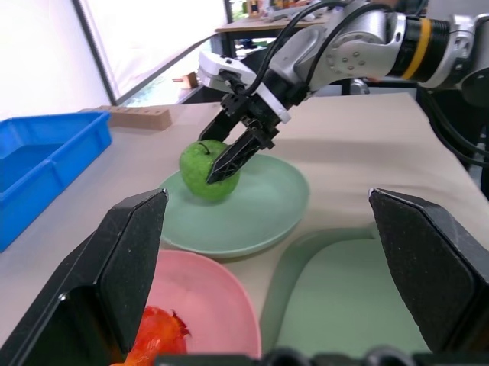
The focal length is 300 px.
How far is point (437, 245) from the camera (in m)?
0.069
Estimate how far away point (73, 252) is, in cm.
6.5
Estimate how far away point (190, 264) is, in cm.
28.5
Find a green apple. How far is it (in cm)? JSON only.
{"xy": [197, 158], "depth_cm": 34.3}
